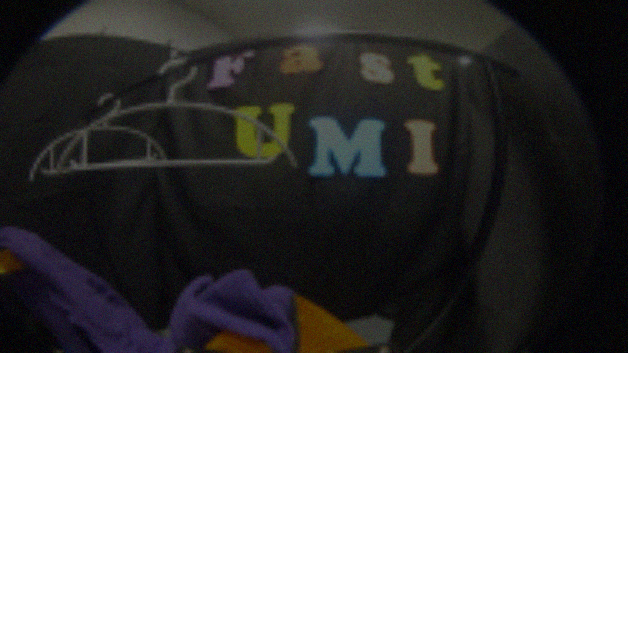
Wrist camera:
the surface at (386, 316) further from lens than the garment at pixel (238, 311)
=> yes
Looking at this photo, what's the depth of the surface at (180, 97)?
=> 107.8 cm
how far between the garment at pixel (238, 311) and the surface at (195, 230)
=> 111.8 cm
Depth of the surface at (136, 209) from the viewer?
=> 84.3 cm
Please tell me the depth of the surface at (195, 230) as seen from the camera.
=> 100.2 cm
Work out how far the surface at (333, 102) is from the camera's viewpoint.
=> 103.0 cm
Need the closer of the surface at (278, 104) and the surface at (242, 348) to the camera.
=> the surface at (242, 348)
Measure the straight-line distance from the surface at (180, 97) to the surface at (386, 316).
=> 216.3 cm
